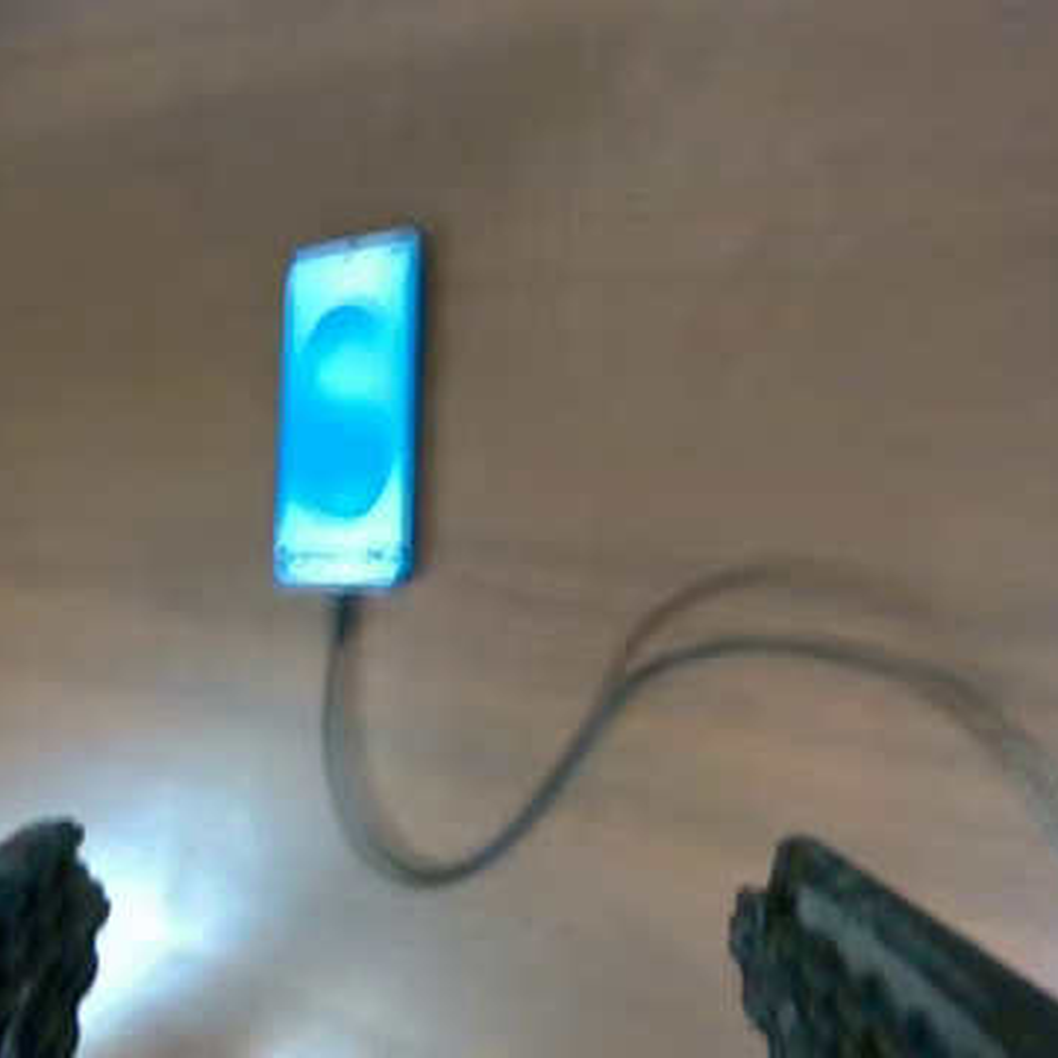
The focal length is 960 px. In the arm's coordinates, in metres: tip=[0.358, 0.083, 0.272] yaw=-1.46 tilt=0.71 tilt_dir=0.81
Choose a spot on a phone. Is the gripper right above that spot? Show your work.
Phone: pixel (351, 307)
Where the gripper would land: (820, 691)
Offset right in the picture ≈ -0.198 m
Offset up in the picture ≈ 0.170 m
Picture right, in the arm's axes = (cos(yaw), sin(yaw)) = (cos(-1.46), sin(-1.46)) = (0.111, -0.994)
Picture up, in the arm's axes = (-sin(yaw), cos(yaw)) = (0.994, 0.111)
Move = offset right × picture right + offset up × picture up = -0.198 × (0.111, -0.994) + 0.170 × (0.994, 0.111) = (0.147, 0.216) m
New position = tip + move = (0.358, 0.083) + (0.147, 0.216) = (0.505, 0.299) m
Length of the move = √(0.147² + 0.216²) = 0.261 m
Lined up (within 0.02 m)? 0.261 ≥ 0.02, so no
